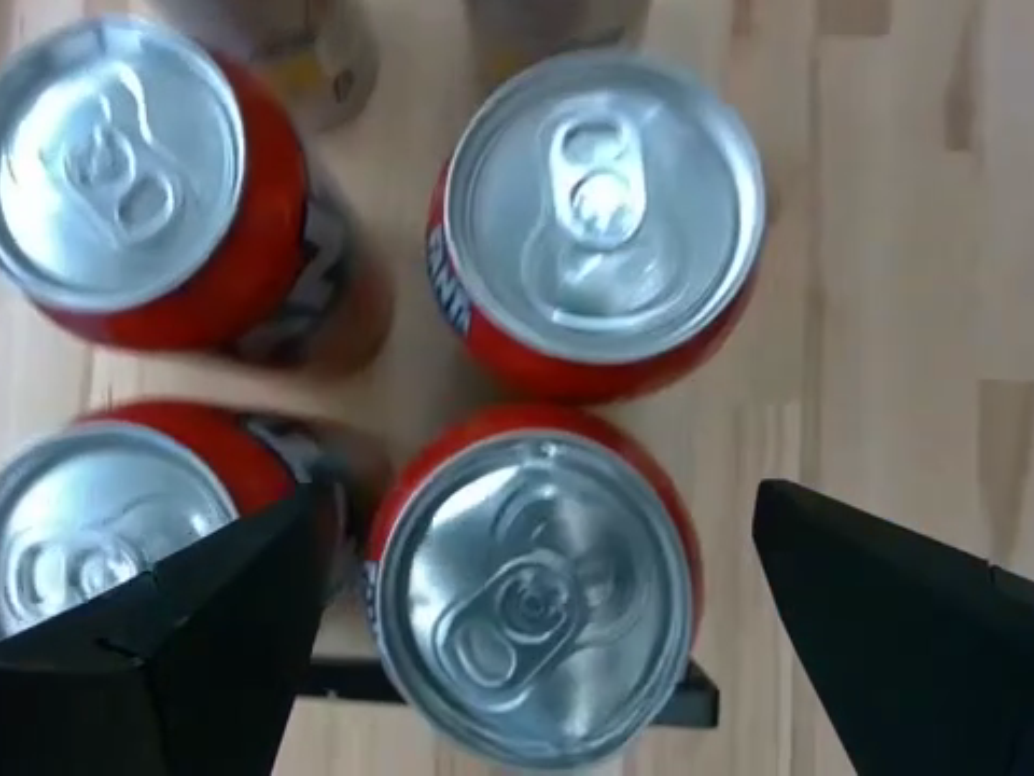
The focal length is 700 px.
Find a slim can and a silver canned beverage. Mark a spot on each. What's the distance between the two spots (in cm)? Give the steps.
Slim can: pixel (156, 214), depth ≈ 12.2 cm
Silver canned beverage: pixel (304, 39), depth ≈ 19.7 cm
Gap across the image ≈ 6.9 cm
Depth gap = 19.7 - 12.2 = 7.5 cm
Straight-line distance = √(gap across the image² + depth gap²) = √(6.9² + 7.5²) = 10.2 cm
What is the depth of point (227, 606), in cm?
7.1
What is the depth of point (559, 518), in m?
0.11
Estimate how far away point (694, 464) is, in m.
0.38
